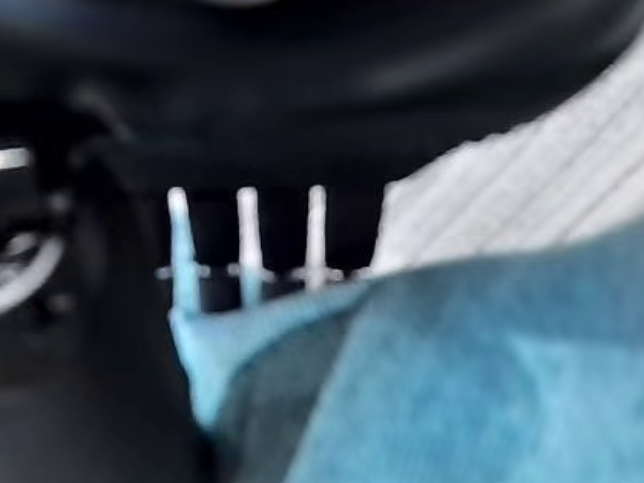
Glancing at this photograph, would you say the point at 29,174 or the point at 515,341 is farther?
the point at 515,341

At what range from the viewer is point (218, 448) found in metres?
0.084

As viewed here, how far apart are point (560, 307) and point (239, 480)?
68mm

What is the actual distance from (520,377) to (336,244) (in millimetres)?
53

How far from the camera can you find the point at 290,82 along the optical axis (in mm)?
51

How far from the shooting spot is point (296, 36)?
0.047 meters

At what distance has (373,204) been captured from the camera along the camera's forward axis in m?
0.115

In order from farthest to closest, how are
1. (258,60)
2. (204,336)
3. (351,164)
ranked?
(204,336), (351,164), (258,60)

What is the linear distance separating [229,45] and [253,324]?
0.206ft

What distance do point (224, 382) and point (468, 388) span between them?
1.85 inches

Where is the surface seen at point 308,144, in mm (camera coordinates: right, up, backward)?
(-2, 13, -62)

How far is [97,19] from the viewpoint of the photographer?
0.139 feet

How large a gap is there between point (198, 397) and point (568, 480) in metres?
0.072

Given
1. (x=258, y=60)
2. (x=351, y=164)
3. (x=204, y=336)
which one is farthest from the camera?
(x=204, y=336)

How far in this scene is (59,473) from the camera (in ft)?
0.180

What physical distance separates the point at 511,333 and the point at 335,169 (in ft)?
0.155

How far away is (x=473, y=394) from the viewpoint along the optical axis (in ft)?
0.288

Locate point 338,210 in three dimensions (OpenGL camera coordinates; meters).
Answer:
(0.004, 0.007, -0.115)

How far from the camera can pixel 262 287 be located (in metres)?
0.123

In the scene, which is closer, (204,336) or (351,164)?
(351,164)

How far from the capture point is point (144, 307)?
0.199 feet

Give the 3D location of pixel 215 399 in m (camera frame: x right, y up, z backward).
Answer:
(-0.021, -0.031, -0.088)
